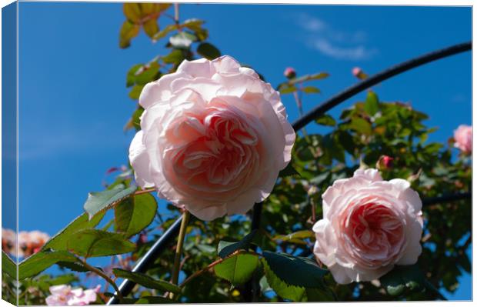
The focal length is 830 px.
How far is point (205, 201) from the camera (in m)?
0.498
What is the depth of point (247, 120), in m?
0.487
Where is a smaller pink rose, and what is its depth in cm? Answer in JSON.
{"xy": [368, 227], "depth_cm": 70.9}
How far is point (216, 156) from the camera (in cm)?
49.4
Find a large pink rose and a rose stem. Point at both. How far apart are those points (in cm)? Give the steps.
Large pink rose: pixel (211, 138), depth ≈ 49.4 cm
Rose stem: pixel (179, 248), depth ≈ 55.0 cm
Difference in the image plane ≈ 7.5 cm
Depth difference = 55.0 - 49.4 = 5.6 cm
Total distance = sqrt(difference in the image plane^2 + depth difference^2) = sqrt(7.5^2 + 5.6^2) = 9.4 cm
